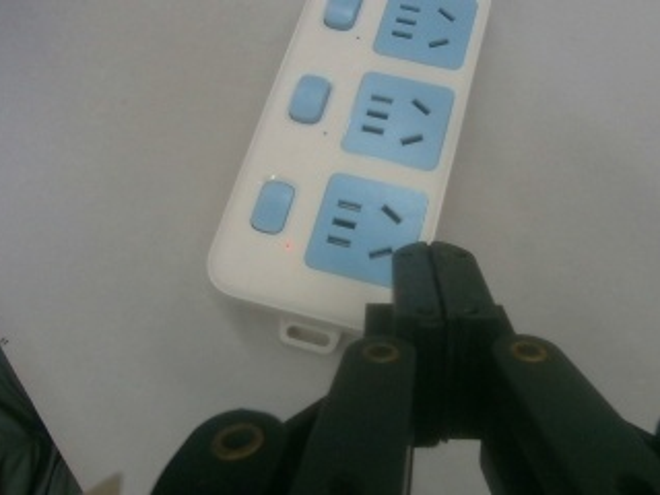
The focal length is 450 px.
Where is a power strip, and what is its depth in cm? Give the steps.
Position in the image: (366, 155)
Endpoints: (263, 114), (446, 185)
Span in pixels = √((446 - 263)² + (185 - 114)²) = 196 px
Real span ≈ 6.9 cm
Depth = focal length × real span / span in pixels = 450 × 6.9 / 196 = 15.8 cm
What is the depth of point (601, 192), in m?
0.181
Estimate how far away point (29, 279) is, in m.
0.172
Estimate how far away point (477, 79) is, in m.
0.195
